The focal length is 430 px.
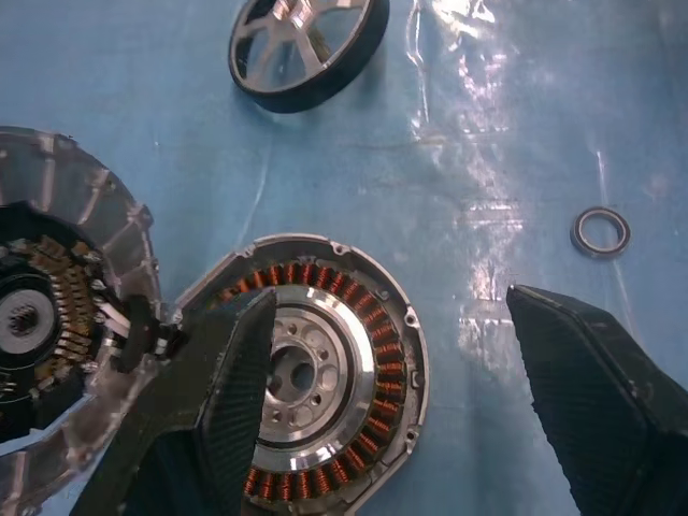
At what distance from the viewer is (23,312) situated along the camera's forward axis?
0.374 ft

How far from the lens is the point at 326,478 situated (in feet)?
0.420

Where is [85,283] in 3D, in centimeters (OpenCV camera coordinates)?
(-7.6, 0.5, 12.0)

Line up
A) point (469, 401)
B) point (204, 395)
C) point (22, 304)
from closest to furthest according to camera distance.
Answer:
1. point (204, 395)
2. point (22, 304)
3. point (469, 401)

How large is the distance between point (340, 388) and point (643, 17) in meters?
0.203

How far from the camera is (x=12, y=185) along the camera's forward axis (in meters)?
0.098

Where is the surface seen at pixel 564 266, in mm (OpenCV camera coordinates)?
(81, 1, 157)

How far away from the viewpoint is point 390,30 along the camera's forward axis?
0.212 m

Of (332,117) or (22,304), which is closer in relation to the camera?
(22,304)

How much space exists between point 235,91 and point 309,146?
0.194 feet

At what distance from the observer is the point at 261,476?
0.432 feet

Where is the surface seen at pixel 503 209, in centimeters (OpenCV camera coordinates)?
(6.3, -2.2, 17.0)

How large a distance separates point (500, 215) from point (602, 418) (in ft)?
0.368

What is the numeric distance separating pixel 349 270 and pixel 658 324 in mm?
108

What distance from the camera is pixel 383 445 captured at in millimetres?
129

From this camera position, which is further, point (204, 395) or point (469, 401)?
point (469, 401)

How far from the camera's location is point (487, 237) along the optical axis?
16.8cm

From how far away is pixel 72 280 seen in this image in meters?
0.118

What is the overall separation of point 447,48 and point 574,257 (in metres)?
0.116

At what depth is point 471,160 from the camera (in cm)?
18.0

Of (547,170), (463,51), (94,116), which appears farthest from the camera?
(94,116)

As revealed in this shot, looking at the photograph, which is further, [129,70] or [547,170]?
[129,70]

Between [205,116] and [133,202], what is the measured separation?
0.114 metres
